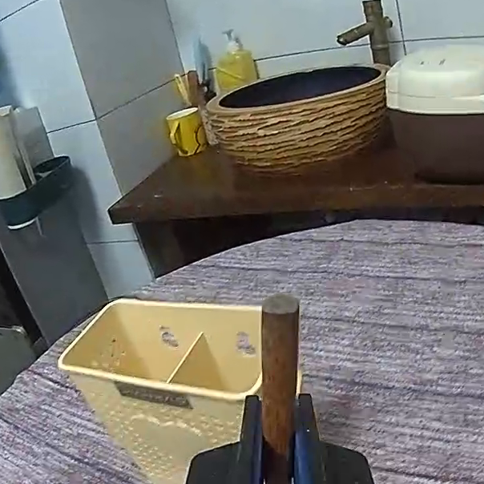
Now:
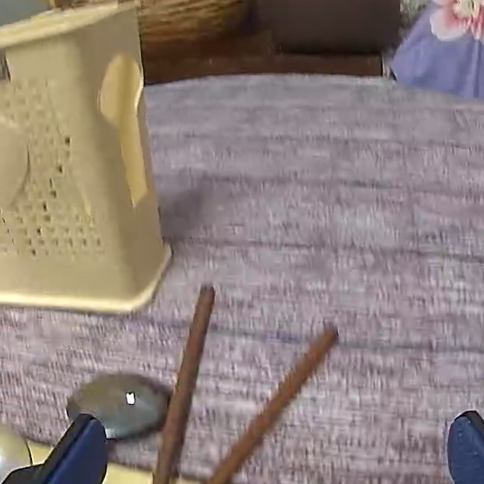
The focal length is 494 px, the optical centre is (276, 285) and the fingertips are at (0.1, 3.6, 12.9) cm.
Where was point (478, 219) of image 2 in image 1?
out of view
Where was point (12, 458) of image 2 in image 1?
out of view
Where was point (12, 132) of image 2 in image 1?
[197, 436]
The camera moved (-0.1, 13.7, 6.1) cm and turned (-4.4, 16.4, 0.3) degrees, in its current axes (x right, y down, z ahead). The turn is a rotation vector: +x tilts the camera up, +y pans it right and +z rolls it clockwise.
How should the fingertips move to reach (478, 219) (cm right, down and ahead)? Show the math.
In image 1: out of view, so can't triangulate
Depth ≈ 31.3 cm
Right of the camera ≈ 13.7 cm
Down from the camera ≈ -4.5 cm
Offset = (right, down, depth) - fingertips = (13.7, -4.5, 31.3) - (0.1, 3.6, 12.9) = (13.6, -8.1, 18.4) cm
Between the fingers? no
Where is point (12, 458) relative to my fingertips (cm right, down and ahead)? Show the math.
In image 1: out of view, so can't triangulate
Depth ≈ 16.4 cm
Right of the camera ≈ -10.3 cm
Down from the camera ≈ 6.8 cm
Offset = (right, down, depth) - fingertips = (-10.3, 6.8, 16.4) - (0.1, 3.6, 12.9) = (-10.4, 3.2, 3.5) cm
Between the fingers? no
